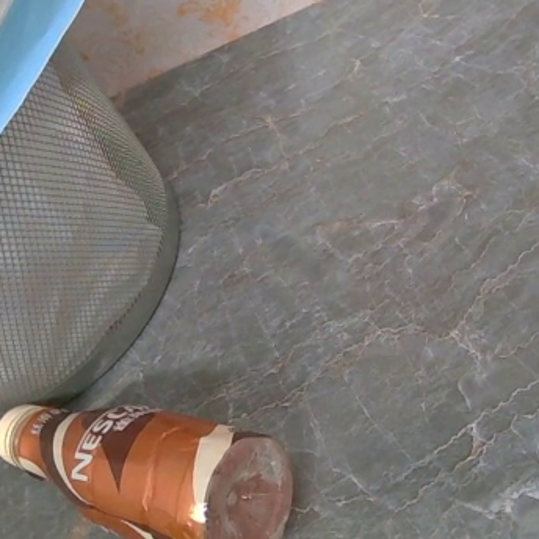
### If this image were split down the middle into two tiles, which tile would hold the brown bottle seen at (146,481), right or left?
Left

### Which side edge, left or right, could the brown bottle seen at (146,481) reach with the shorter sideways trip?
Left

